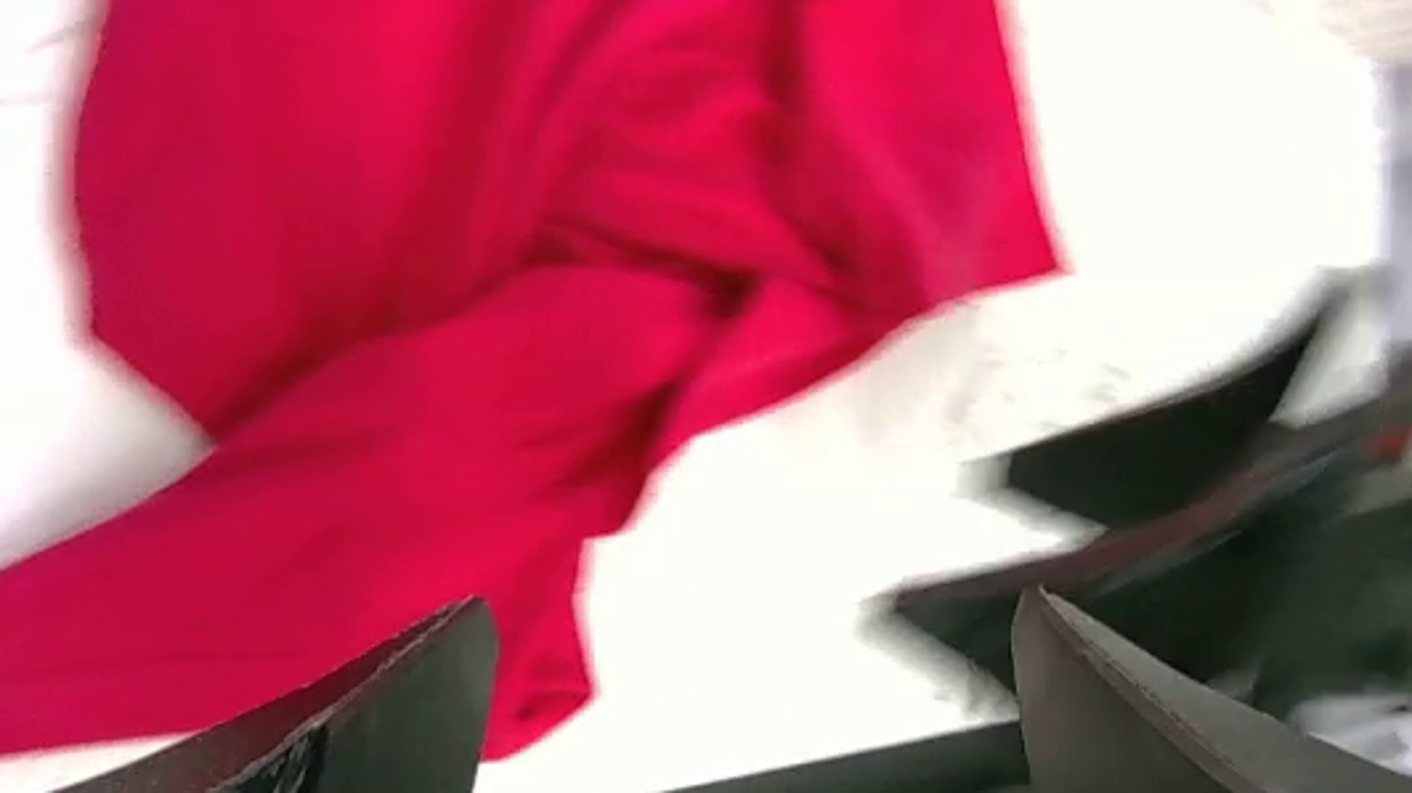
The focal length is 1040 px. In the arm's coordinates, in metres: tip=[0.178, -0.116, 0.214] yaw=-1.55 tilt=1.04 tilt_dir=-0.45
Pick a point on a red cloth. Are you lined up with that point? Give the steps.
Red cloth: pixel (505, 168)
Spot straight below the gripper: (355, 559)
Gap right in the picture ≈ 0.048 m
Gap up in the picture ≈ 0.123 m
Picture right, in the arm's axes = (cos(yaw), sin(yaw)) = (cos(-1.55), sin(-1.55)) = (0.021, -1.000)
Picture up, in the arm's axes = (-sin(yaw), cos(yaw)) = (1.000, 0.021)
Move = gap right * picture right + gap up * picture up = 0.048 * (0.021, -1.000) + 0.123 * (1.000, 0.021) = (0.124, -0.045) m
Goal = tip + move = (0.178, -0.116) + (0.124, -0.045) = (0.302, -0.161) m
Distance to move = sqrt(0.124^2 + (-0.045)^2) = 0.132 m
Lined up (within 0.02 m)? 0.132 >= 0.02, so no
